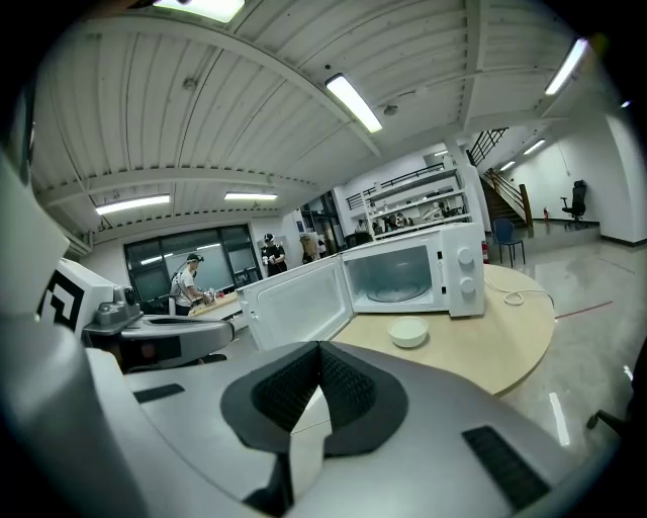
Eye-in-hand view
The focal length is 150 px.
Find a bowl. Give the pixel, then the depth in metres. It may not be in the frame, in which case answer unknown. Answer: 408,332, 0.32 m
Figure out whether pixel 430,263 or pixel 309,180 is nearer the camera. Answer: pixel 430,263
